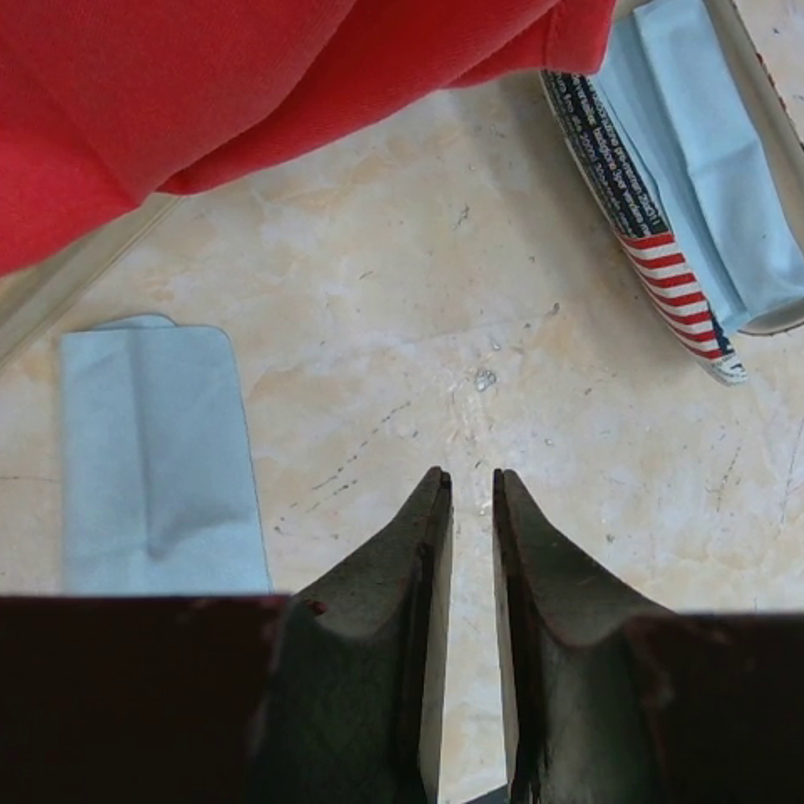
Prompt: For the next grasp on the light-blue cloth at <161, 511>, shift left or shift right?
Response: left

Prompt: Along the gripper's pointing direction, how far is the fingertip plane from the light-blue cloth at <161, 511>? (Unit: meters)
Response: ~0.030 m

